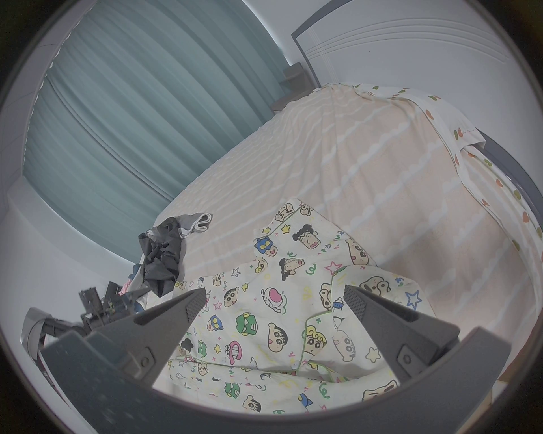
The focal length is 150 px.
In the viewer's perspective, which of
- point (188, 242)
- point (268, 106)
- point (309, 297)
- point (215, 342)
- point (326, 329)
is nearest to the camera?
point (326, 329)

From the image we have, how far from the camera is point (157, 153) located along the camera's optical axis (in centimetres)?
108.9

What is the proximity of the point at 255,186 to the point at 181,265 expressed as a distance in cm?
44.1

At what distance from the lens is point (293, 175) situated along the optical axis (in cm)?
42.0

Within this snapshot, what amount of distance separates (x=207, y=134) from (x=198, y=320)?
136.9cm

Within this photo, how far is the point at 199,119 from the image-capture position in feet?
3.42

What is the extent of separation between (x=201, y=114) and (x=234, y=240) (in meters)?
1.22

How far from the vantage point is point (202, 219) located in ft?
1.96

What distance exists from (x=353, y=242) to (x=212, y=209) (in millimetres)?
581

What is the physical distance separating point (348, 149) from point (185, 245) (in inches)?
27.29

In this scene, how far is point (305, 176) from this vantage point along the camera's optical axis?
38.0 centimetres

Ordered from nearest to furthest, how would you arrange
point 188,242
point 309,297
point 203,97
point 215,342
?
point 309,297 < point 215,342 < point 188,242 < point 203,97

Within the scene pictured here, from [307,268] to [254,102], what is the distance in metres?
1.43

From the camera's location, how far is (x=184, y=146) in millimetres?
1146

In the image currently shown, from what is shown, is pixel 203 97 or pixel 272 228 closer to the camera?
pixel 272 228

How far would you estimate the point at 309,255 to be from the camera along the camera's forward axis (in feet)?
0.82

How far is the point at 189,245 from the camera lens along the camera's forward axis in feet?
1.89

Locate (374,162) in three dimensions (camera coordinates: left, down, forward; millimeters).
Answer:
(-183, -98, 218)

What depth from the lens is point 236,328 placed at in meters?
0.24

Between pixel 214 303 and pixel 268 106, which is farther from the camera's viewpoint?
pixel 268 106

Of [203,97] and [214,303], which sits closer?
[214,303]

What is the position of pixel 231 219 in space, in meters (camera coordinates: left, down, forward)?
(0.136, 0.009, 0.494)

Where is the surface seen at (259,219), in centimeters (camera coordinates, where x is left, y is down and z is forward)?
(3.2, 0.6, 41.0)
